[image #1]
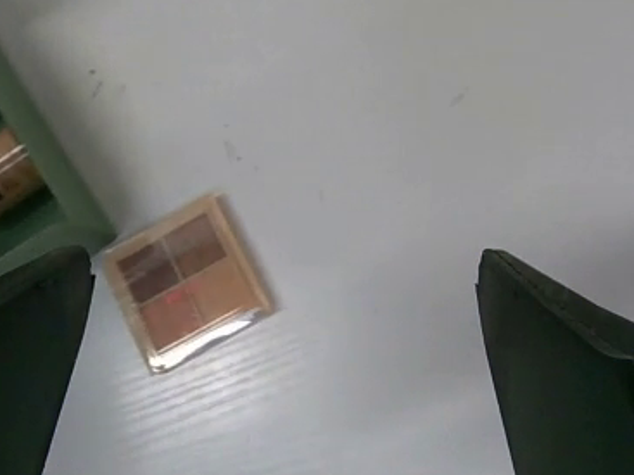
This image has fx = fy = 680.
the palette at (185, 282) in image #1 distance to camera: 339mm
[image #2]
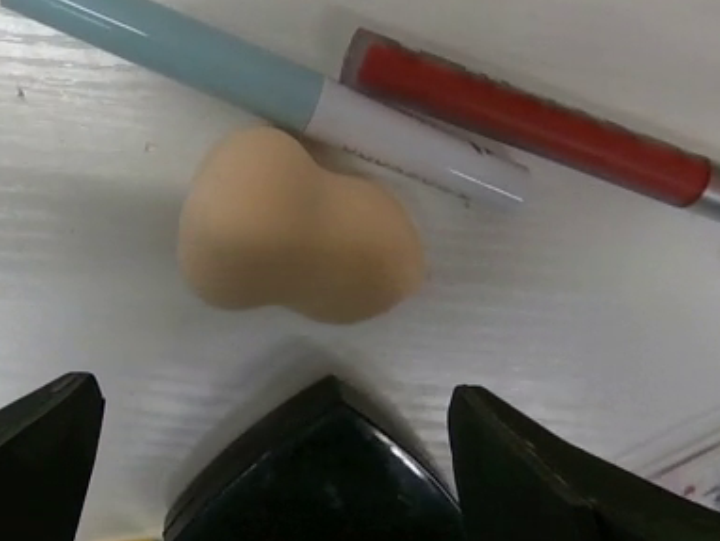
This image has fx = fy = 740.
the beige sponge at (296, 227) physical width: 35mm
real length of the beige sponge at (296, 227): 53mm
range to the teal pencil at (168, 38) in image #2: 162mm
